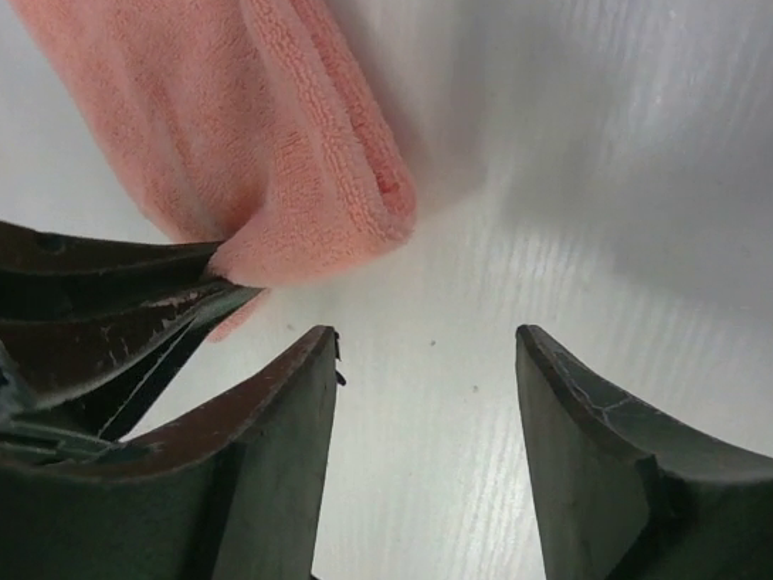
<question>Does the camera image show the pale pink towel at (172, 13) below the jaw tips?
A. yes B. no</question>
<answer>B</answer>
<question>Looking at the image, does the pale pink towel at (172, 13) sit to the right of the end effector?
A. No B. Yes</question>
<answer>A</answer>
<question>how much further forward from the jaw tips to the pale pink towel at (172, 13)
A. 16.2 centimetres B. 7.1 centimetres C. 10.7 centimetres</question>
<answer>C</answer>
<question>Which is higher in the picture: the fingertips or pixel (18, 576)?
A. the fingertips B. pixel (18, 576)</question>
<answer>A</answer>
